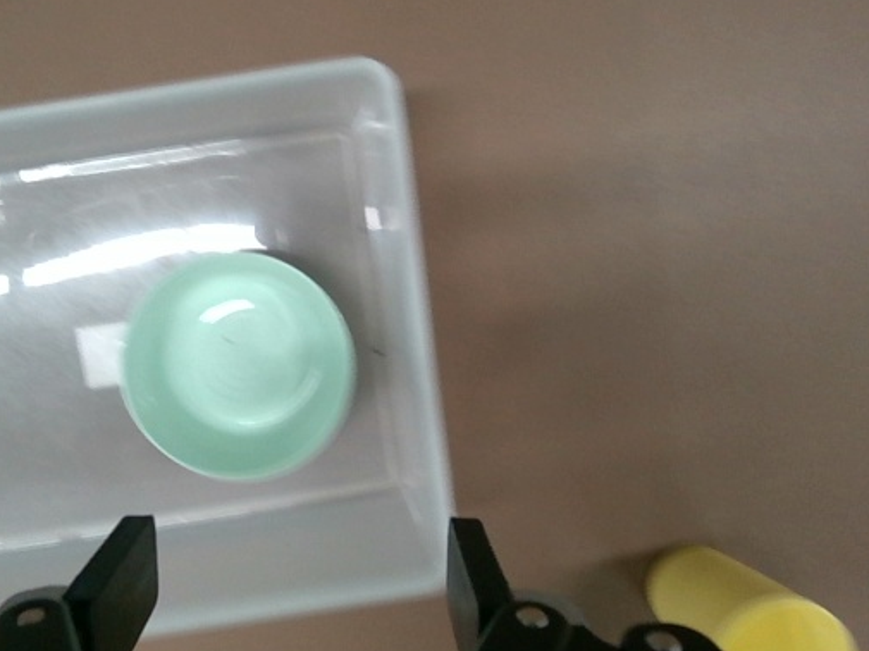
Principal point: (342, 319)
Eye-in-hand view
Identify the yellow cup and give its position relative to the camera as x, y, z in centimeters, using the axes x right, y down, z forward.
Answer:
(24.8, 18.1, 37.3)
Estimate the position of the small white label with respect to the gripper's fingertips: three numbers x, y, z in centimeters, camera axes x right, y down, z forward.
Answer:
(-13.0, -4.9, 22.0)
